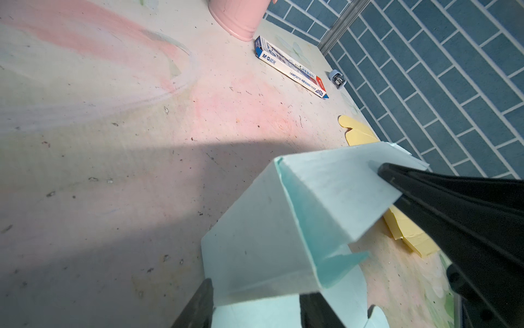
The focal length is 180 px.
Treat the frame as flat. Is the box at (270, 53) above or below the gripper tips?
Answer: The box at (270, 53) appears above the gripper tips in the frame.
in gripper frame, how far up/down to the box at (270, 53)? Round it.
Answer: It's 13 centimeters up.
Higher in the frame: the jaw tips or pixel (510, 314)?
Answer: The jaw tips are higher in the frame.
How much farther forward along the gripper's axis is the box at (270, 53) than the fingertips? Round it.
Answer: Around 35 centimeters to go.
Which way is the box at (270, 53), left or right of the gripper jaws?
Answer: Going by the photo, right.
